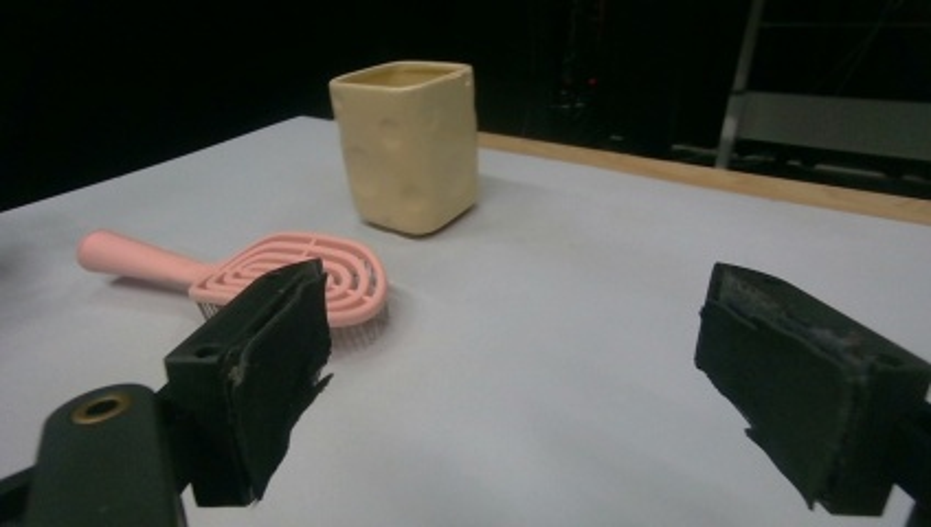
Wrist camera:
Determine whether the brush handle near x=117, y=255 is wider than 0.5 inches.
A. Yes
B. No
A
